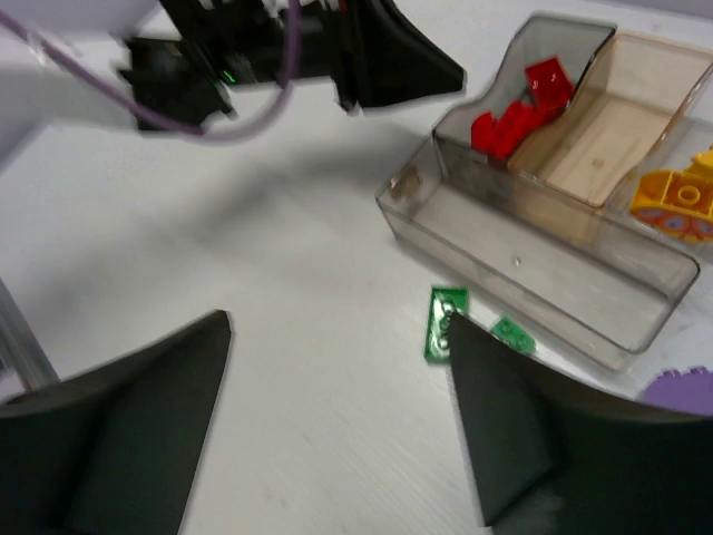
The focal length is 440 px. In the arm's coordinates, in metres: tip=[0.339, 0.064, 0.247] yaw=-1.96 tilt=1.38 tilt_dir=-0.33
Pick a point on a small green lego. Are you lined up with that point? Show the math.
Small green lego: pixel (506, 329)
Where the gripper would land, going straight down: (437, 425)
Offset right in the image ≈ 0.063 m
Offset up in the image ≈ 0.066 m
Image right, in the arm's axes = (cos(yaw), sin(yaw)) = (cos(-1.96), sin(-1.96)) = (-0.379, -0.925)
Image up, in the arm's axes = (-sin(yaw), cos(yaw)) = (0.925, -0.379)
Move = offset right × image right + offset up × image up = 0.063 × (-0.379, -0.925) + 0.066 × (0.925, -0.379) = (0.037, -0.083) m
New position = tip + move = (0.339, 0.064) + (0.037, -0.083) = (0.376, -0.019) m
Distance to move = √(0.037² + (-0.083)²) = 0.091 m
Lined up (within 0.02 m)? 0.091 ≥ 0.02, so no
